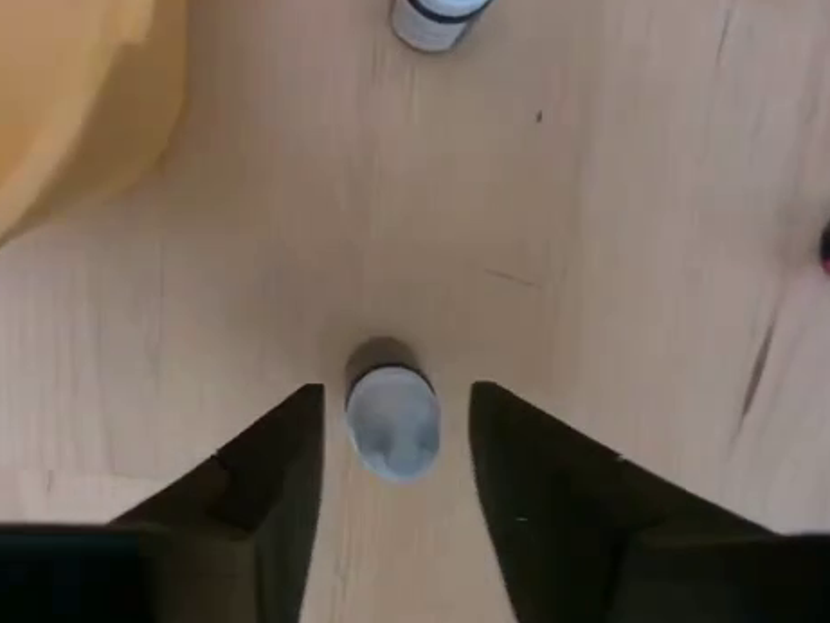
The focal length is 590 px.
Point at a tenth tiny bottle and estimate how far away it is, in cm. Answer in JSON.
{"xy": [391, 429], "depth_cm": 10.3}
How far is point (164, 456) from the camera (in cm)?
13.9
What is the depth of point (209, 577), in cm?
4.5
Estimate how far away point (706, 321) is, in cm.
13.6
